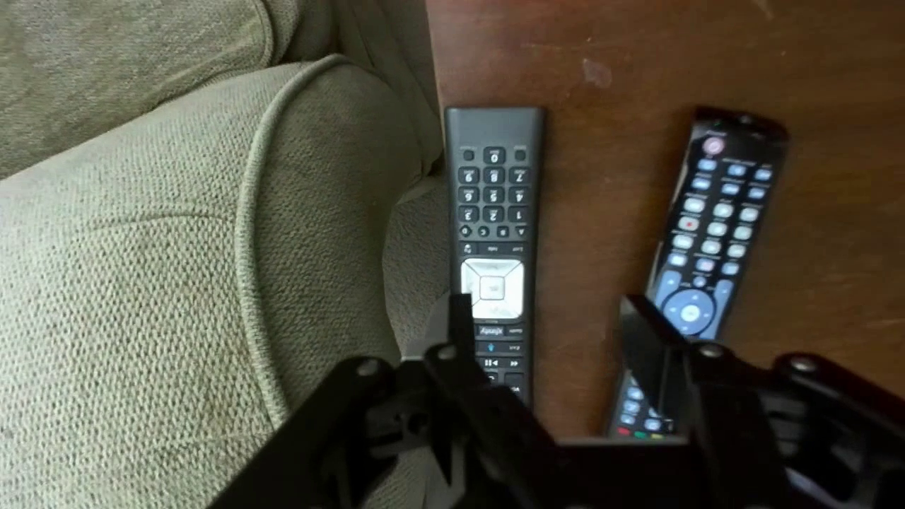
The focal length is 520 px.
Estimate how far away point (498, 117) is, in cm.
25.7
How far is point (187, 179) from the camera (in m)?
0.256
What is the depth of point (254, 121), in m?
0.300
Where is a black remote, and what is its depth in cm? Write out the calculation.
Position in the image: (495, 135)
Opposite edges: (451, 253), (535, 257)
Apparent span = √((535 − 451)² + (257 − 253)²) = 84 px
Physical span ≈ 4.5 cm
Distance from the camera = focal length × physical span ÷ apparent span = 520 × 4.5 ÷ 84 = 27.9 cm
